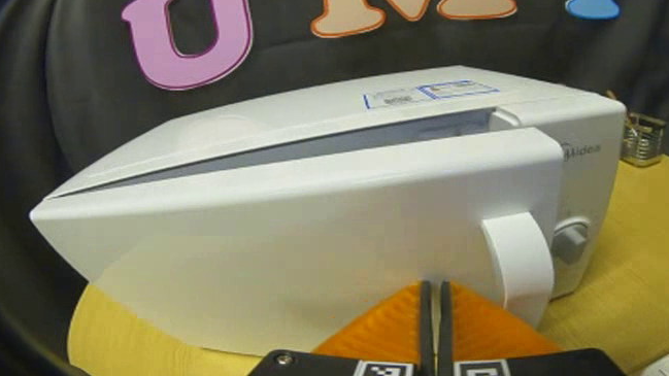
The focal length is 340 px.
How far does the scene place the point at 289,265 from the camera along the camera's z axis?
0.14m

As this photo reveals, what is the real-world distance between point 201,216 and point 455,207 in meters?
0.10

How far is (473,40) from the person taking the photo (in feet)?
1.55

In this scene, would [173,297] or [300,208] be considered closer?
[300,208]

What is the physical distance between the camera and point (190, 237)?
142 mm

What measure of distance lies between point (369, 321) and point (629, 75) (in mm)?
731

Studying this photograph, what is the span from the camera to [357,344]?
96 mm

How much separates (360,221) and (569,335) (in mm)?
235

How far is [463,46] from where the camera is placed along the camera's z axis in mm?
481

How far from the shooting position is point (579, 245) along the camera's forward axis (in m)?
0.16

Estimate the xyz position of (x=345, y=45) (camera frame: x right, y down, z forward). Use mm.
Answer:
(6, -259, 492)

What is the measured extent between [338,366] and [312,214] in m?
0.07

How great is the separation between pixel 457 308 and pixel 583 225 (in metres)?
0.12

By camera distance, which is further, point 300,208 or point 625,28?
point 625,28

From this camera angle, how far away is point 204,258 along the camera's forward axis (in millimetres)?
149

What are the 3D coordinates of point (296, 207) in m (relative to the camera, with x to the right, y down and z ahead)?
(-0.015, 0.008, 0.125)

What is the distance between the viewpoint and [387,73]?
516 millimetres

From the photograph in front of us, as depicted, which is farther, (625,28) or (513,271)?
(625,28)

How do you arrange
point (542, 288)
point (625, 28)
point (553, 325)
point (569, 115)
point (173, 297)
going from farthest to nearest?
point (625, 28), point (553, 325), point (173, 297), point (569, 115), point (542, 288)

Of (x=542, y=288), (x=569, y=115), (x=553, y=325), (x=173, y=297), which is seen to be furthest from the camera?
(x=553, y=325)

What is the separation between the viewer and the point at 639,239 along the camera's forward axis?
25.5 cm

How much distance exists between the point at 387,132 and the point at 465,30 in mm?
446

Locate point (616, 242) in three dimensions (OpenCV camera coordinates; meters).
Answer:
(0.312, 0.080, 0.269)
